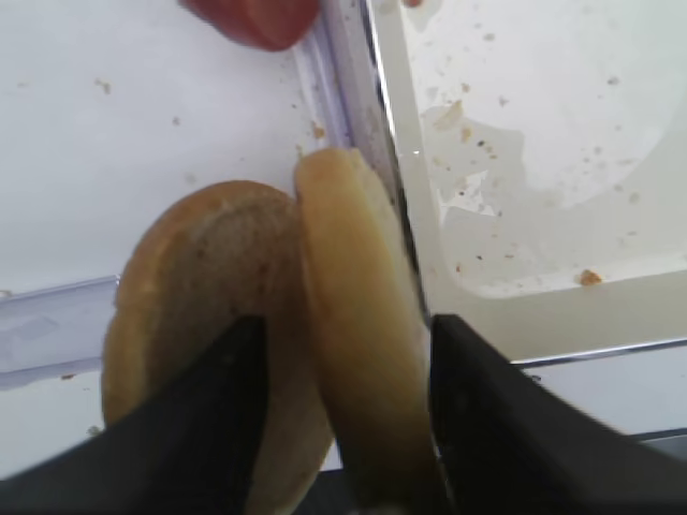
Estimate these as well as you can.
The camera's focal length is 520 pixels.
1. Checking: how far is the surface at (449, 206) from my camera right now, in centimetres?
Close to 16.9 cm.
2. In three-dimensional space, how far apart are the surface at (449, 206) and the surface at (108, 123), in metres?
Approximately 0.110 m.
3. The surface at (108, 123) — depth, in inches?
It's roughly 6.5 in from the lens.
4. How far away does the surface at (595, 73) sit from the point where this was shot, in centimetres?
It's roughly 15.1 cm from the lens.
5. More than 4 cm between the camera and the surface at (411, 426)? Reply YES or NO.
YES
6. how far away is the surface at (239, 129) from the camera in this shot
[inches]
Around 6.4 in.
